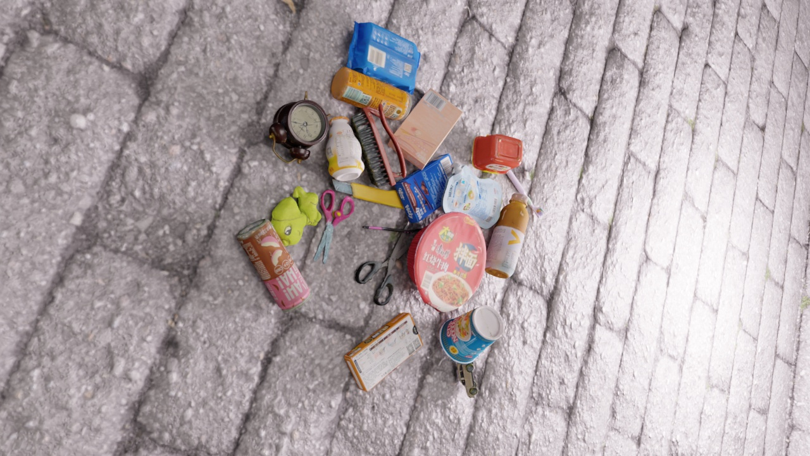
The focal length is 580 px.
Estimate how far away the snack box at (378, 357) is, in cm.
107.8
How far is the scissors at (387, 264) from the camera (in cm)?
110.2
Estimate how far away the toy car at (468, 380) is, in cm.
119.3
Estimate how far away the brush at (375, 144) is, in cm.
105.3
